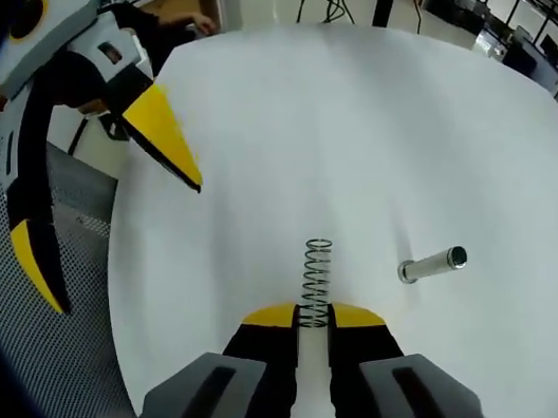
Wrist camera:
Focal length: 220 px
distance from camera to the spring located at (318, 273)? ~136 mm.
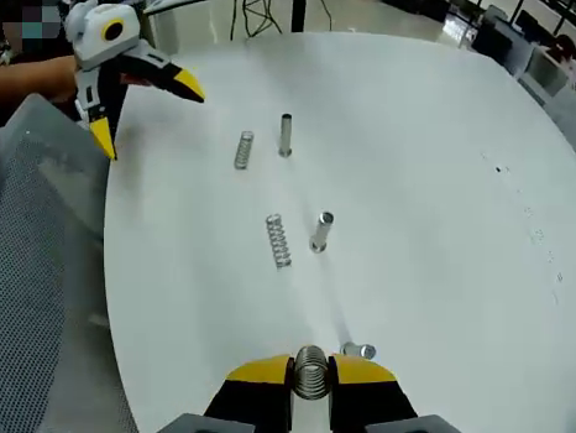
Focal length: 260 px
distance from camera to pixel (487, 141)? ~368 mm.
